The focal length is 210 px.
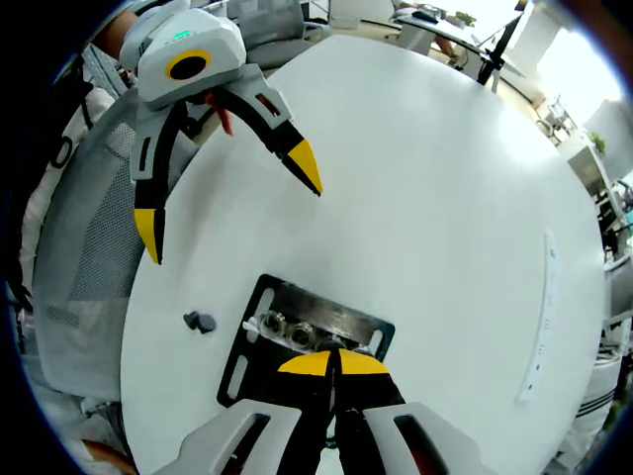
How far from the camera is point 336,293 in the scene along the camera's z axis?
19.6 centimetres

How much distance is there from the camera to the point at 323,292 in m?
0.196

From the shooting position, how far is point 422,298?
0.642 feet

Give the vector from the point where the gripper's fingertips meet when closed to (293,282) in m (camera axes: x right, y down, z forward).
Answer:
(-0.035, -0.033, 0.072)

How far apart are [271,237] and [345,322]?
0.114 m

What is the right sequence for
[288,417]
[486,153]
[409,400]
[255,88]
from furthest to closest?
[486,153], [409,400], [255,88], [288,417]

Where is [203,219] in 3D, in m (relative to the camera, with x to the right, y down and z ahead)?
(-0.142, -0.038, 0.212)

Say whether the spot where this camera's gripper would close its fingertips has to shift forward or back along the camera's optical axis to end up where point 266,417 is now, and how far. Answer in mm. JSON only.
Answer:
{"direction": "back", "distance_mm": 76}

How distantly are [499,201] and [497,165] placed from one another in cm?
8.1

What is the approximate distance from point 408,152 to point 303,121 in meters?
0.149

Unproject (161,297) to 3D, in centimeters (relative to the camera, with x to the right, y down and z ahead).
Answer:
(-19.5, 5.4, 18.9)

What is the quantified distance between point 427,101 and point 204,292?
451 millimetres

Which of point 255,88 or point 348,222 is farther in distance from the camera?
point 348,222

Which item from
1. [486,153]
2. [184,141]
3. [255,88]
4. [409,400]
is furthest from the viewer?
[486,153]

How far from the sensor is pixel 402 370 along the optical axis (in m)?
0.178

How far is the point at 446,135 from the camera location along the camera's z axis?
0.833ft

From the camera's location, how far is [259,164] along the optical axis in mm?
230

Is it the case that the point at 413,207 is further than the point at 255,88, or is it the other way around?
the point at 413,207

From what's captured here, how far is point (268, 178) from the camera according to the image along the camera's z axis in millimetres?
225

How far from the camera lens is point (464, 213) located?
0.220m

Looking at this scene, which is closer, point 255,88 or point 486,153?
point 255,88

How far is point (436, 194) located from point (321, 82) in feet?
0.882

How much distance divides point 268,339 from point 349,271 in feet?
0.333

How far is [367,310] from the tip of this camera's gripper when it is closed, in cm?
7.6

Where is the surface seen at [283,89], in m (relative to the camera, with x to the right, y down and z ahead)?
(-0.072, -0.273, 0.271)

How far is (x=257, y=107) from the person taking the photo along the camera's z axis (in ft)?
0.418

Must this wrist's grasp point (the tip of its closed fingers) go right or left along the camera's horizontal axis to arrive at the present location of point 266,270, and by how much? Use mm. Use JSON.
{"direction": "left", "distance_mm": 62}
